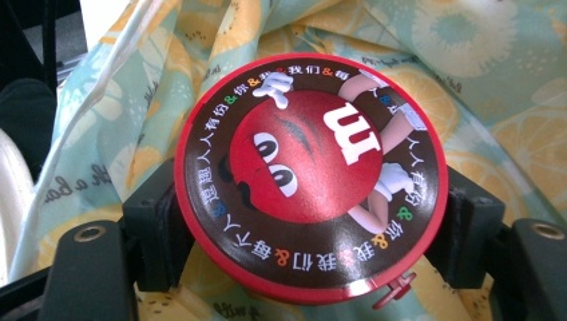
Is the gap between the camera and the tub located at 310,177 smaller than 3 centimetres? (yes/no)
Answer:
No.
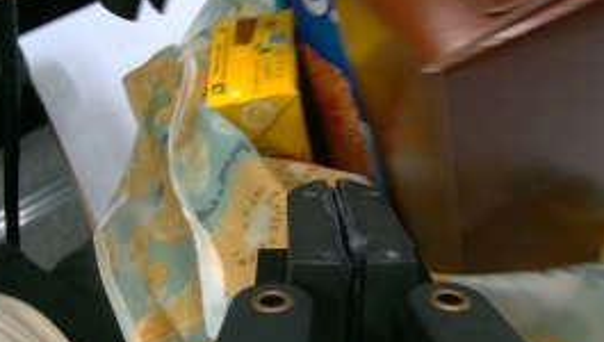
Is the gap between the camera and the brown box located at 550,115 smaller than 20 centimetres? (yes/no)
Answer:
Yes.
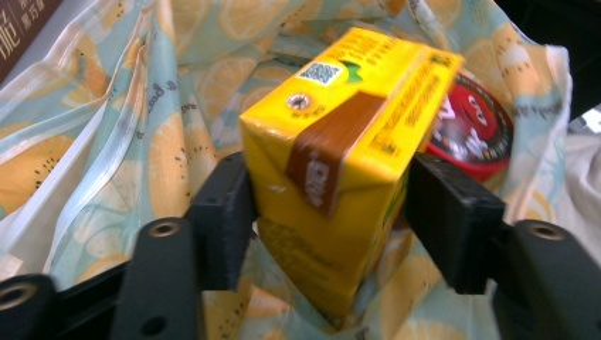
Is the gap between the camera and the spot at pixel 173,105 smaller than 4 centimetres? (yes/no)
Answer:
No.
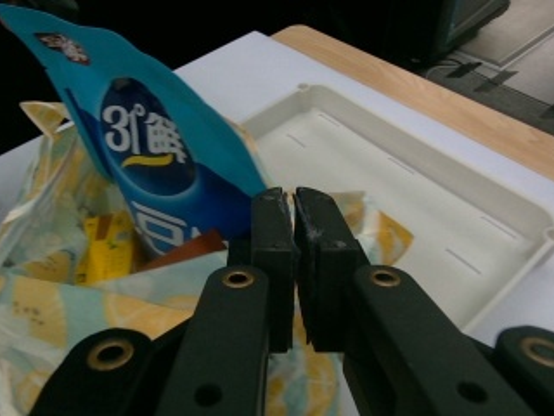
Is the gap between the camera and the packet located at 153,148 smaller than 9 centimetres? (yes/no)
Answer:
No.
